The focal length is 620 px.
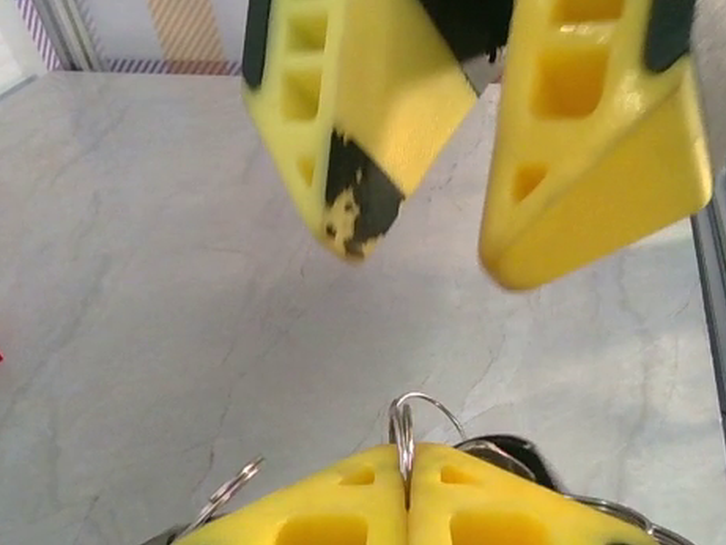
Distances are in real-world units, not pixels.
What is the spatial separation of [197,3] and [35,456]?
1.916ft

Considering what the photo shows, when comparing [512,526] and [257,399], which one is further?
[257,399]

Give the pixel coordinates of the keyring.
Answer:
(413, 419)

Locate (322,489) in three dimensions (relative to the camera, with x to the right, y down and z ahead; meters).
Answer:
(-0.005, 0.027, 0.078)

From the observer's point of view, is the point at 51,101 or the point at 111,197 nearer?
the point at 111,197

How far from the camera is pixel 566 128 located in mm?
83

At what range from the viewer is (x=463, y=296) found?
372mm

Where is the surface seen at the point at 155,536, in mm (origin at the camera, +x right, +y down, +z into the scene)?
(-90, 115, 279)

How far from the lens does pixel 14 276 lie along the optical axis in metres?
0.44

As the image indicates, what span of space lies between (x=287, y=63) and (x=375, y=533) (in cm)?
8.3

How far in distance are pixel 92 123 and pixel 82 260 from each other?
0.24m

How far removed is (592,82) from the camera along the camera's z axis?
0.08 meters

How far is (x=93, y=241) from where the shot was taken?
1.530 feet

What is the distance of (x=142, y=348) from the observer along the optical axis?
1.224 feet

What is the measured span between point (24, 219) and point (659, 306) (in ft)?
1.54

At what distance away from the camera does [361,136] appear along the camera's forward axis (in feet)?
0.37

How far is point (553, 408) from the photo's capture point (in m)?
0.30

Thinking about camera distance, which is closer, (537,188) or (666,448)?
(537,188)
